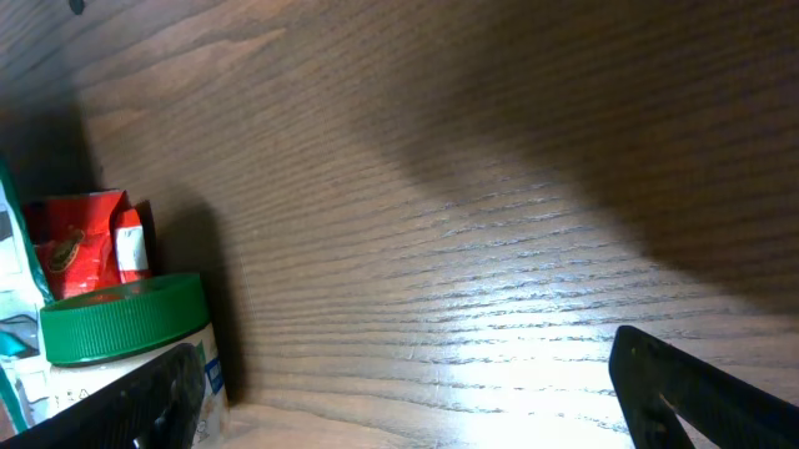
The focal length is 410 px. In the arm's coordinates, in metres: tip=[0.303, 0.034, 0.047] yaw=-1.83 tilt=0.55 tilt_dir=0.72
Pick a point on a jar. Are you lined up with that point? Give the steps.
Jar: at (115, 326)
Spot straight below the gripper: (471, 298)
Gap right in the picture ≈ -0.136 m
Gap up in the picture ≈ -0.019 m
Picture right, in the arm's axes = (cos(yaw), sin(yaw)) = (cos(-1.83), sin(-1.83)) = (-0.256, -0.967)
Picture up, in the arm's axes = (-sin(yaw), cos(yaw)) = (0.967, -0.256)
Move = gap right × picture right + gap up × picture up = -0.136 × (-0.256, -0.967) + (-0.019) × (0.967, -0.256) = (0.016, 0.136) m
Goal = tip + move = (0.303, 0.034) + (0.016, 0.136) = (0.319, 0.170) m
Distance to move = √(0.016² + 0.136²) = 0.137 m
Lined up (within 0.02 m)? 0.137 ≥ 0.02, so no
